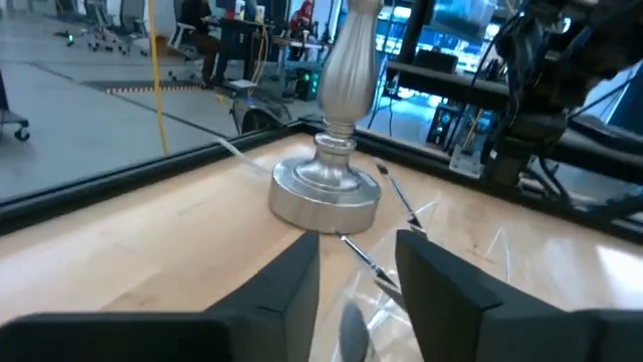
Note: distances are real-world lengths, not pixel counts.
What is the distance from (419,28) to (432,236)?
0.80 meters

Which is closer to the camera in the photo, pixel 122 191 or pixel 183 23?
pixel 122 191

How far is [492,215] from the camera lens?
18.11 inches

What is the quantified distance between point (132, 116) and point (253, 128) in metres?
3.04

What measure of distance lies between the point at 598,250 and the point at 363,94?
382mm

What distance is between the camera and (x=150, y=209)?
30.5 centimetres

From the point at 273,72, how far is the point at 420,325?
16.018ft

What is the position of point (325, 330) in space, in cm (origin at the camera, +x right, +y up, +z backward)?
(0.1, -9.9, -22.1)

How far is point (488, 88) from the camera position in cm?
85.8

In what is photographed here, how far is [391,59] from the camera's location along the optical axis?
1040 mm

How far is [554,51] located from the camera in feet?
1.35

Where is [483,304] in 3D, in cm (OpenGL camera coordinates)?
(2.9, -2.2, -5.9)

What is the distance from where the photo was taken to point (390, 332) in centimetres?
22.8

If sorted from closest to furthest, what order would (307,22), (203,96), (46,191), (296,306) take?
(296,306)
(46,191)
(203,96)
(307,22)

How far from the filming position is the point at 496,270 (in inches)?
13.04

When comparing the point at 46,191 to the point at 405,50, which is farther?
the point at 405,50

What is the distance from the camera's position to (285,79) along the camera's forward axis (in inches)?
186.02
